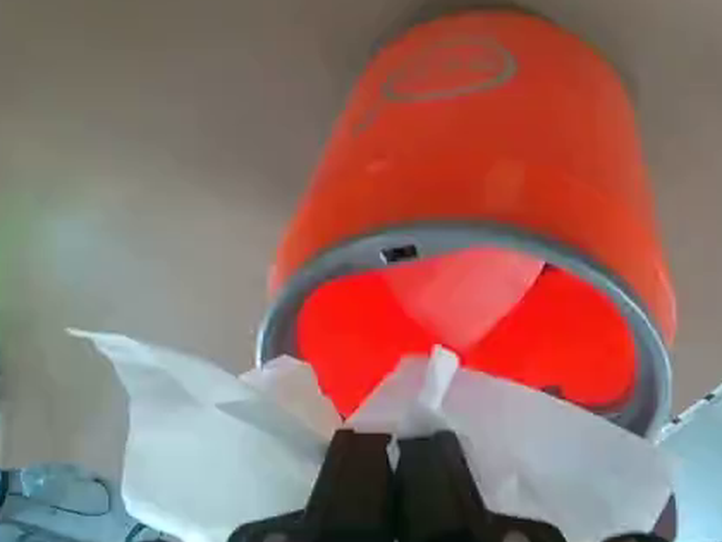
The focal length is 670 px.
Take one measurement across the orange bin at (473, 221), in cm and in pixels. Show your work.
True span: about 14.1 cm
Edge pixels: (301, 204), (655, 227)
Span in pixels = sqrt((655 - 301)^2 + (227 - 204)^2) = 355 px
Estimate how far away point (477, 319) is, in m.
0.377
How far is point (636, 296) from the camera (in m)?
0.230
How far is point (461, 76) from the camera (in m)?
0.294
